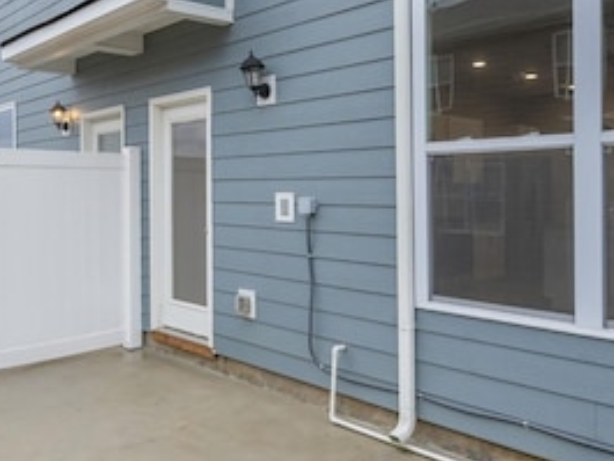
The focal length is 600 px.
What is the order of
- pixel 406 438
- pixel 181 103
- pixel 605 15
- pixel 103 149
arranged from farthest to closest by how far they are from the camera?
pixel 103 149 > pixel 181 103 > pixel 406 438 > pixel 605 15

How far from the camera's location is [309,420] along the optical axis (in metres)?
3.84

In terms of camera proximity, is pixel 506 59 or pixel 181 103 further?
pixel 181 103

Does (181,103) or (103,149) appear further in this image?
(103,149)

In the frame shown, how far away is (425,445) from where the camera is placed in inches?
140

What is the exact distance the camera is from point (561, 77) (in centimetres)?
313

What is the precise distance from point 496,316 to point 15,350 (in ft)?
11.7

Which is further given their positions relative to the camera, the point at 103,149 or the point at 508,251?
the point at 103,149

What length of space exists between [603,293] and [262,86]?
7.86 feet

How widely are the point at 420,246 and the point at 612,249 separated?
0.91 meters

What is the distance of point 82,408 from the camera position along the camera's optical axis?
149 inches

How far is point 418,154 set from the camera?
11.7 ft

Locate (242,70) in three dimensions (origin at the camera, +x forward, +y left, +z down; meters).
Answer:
(4.31, 0.51, -1.17)

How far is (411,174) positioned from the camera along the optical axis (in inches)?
140

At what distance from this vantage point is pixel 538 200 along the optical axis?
3225 millimetres

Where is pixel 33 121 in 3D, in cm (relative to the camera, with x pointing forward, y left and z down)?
(691, 342, -136)

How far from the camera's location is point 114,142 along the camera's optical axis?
19.6ft

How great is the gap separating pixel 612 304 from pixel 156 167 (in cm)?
363

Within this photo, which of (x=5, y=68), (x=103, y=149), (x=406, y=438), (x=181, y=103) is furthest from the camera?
(x=5, y=68)

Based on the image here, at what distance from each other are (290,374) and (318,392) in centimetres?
26

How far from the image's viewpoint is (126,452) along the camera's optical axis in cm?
318

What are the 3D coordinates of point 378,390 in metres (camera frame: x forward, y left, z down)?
(3.77, -0.38, 0.95)

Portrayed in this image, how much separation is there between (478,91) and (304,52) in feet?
4.01
